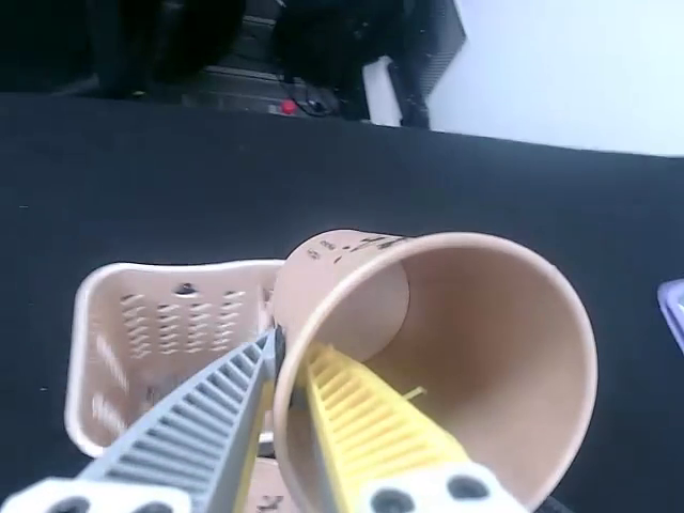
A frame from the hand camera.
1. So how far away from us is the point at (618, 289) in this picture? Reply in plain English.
I'd say 49.8 cm.
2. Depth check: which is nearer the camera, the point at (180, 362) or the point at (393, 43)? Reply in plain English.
The point at (180, 362), it seems.
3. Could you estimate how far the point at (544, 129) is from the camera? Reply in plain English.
About 86.2 cm from the camera.
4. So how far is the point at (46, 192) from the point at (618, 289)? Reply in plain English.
They're about 53.2 cm apart.
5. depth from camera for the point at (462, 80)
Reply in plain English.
Maybe 101.6 cm.
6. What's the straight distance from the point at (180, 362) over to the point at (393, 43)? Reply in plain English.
About 97.8 cm apart.
